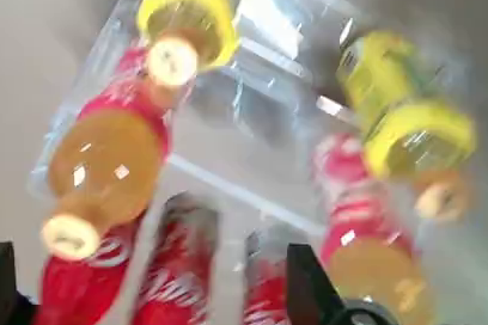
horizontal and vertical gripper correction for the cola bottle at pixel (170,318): Right: 0.1 centimetres, down: 10.2 centimetres
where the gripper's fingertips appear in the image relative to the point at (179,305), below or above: Above
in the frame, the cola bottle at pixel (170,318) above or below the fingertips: Below
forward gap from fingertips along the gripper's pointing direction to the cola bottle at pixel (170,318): 12.2 centimetres
